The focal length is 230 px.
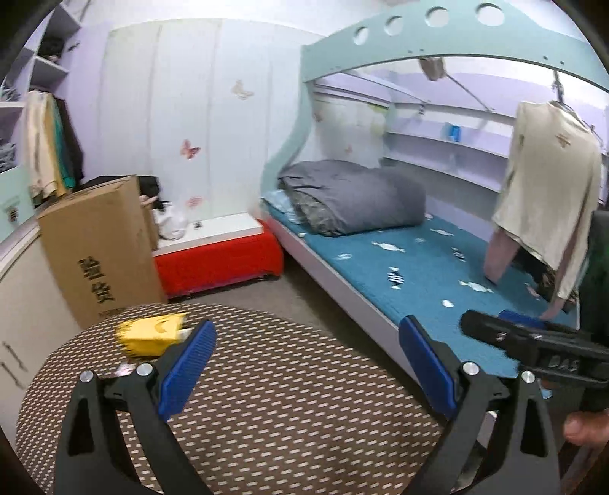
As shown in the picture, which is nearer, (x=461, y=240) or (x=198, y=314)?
(x=198, y=314)

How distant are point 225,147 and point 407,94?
1.352 m

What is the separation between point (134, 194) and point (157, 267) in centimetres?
45.2

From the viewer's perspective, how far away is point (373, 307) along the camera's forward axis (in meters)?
0.795

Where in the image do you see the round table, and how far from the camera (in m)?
(289, 411), 0.200 m

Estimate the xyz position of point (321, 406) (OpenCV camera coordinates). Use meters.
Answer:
(0.016, 0.160, 0.208)

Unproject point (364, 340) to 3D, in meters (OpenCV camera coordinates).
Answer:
(0.307, 0.452, 1.137)

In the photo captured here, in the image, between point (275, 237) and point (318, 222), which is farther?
point (275, 237)

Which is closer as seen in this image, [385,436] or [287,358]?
[385,436]

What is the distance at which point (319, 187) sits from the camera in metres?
1.275

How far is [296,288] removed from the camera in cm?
152.1

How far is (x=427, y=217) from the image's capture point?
1629mm

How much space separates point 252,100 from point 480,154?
1.588 meters

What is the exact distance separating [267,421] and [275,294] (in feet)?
4.194

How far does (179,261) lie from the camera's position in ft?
3.844

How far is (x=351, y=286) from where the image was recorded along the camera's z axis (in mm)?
901

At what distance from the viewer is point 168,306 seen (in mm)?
322

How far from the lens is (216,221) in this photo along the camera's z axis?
1472 mm
